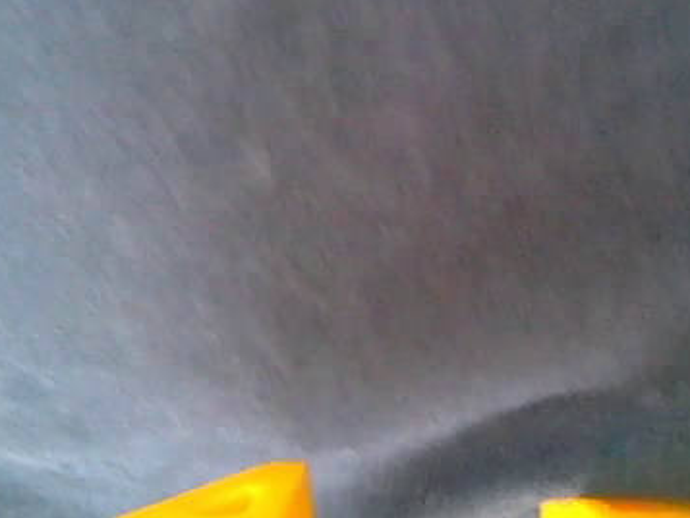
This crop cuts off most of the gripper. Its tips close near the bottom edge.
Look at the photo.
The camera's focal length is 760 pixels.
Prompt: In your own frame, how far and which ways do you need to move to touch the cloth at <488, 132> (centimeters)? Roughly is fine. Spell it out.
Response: Right zero centimetres, then up five centimetres, then back zero centimetres.

